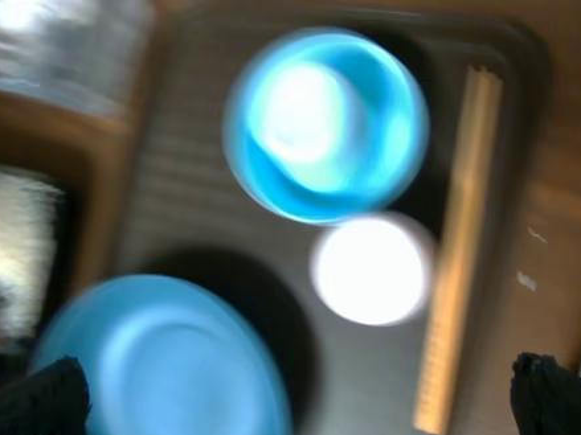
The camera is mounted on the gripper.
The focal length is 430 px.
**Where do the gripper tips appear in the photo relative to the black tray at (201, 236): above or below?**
Below.

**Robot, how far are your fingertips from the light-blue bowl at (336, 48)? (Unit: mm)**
230 mm.

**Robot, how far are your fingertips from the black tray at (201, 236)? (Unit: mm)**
254 mm.

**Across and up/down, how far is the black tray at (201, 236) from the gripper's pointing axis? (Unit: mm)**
71 mm to the left, then 69 mm down.

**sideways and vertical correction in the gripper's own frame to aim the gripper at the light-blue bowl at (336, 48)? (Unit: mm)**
28 mm to the right, then 67 mm up.

